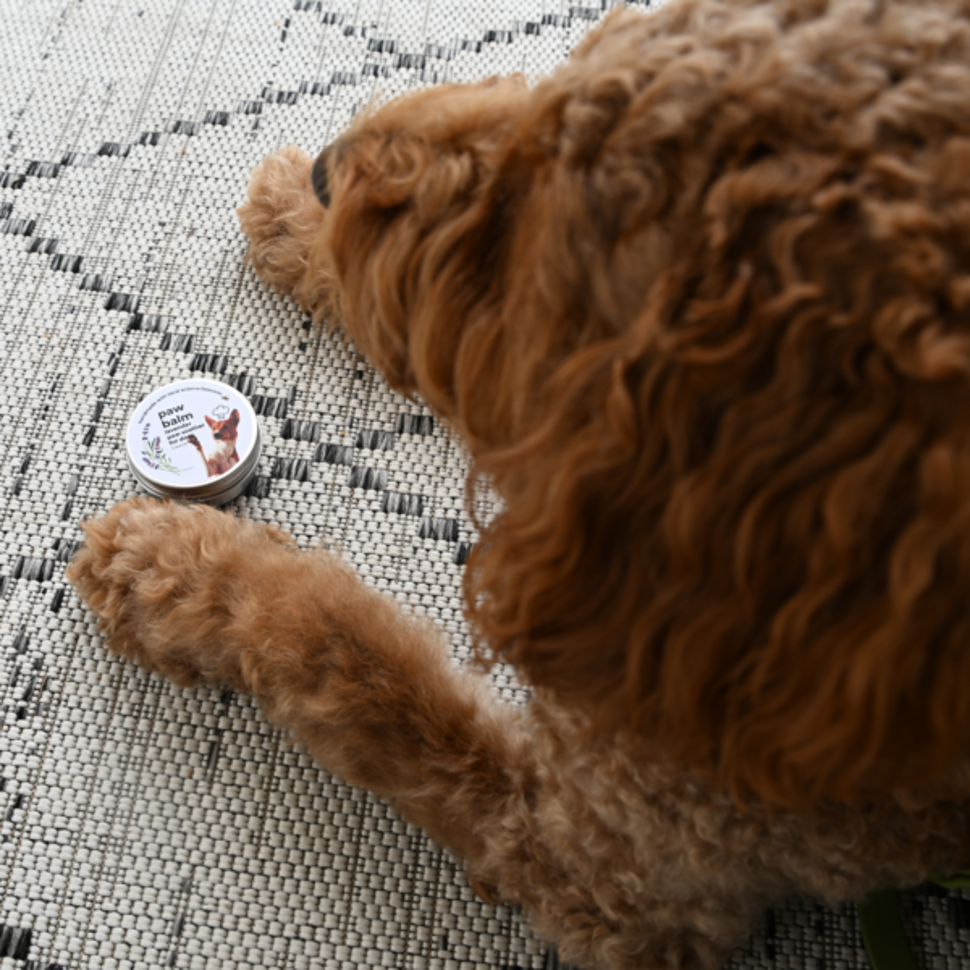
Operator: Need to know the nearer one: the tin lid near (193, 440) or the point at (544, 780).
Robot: the point at (544, 780)
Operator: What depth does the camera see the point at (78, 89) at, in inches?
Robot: 34.3 in
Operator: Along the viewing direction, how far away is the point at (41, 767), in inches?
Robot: 26.9 in
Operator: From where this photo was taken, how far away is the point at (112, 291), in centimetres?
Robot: 80.4 cm
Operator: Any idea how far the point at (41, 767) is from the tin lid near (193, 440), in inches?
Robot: 7.0 in
